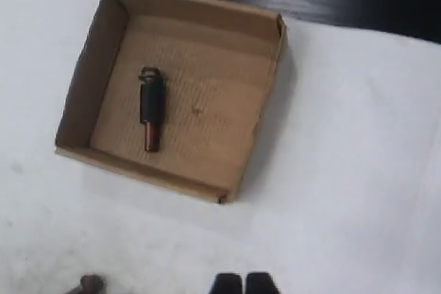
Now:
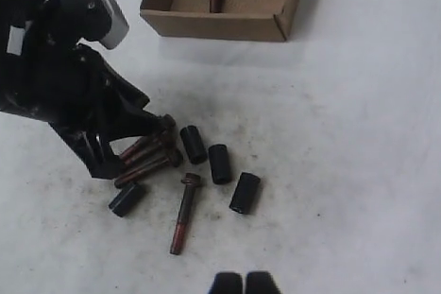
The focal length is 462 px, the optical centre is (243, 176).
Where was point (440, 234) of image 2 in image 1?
out of view
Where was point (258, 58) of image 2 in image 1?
[198, 220]
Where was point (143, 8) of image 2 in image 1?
[58, 144]
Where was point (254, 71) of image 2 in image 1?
[193, 237]
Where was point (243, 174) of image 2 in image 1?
out of view
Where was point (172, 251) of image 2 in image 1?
out of view
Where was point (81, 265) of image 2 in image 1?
out of view
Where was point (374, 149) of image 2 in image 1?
out of view
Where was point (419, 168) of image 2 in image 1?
out of view
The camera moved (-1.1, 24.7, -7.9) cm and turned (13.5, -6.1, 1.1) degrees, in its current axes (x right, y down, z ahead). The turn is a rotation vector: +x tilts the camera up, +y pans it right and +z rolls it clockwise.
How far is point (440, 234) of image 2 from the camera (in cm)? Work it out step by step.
Match in image 1: out of view, so can't triangulate
Estimated depth ≈ 34.7 cm
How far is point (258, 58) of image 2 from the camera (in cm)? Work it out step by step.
Match in image 1: (198, 220)
Lens distortion: small
Corrected for the turn = (198, 220) rotated by (-13.5, 6.1, -1.1) degrees = (248, 335)
Disparity in y = 335 − 58 = 277 px
Pixels from centre = 335 − 176 = 159 px
Depth = (focal length × move down − pixels from centre × move ahead) ÷ disparity = (462 × 24.7 − 159 × (-7.9)) ÷ 277 = (11411.4 − (-1256.1)) ÷ 277 = 12667.5 ÷ 277 = 45.7 cm
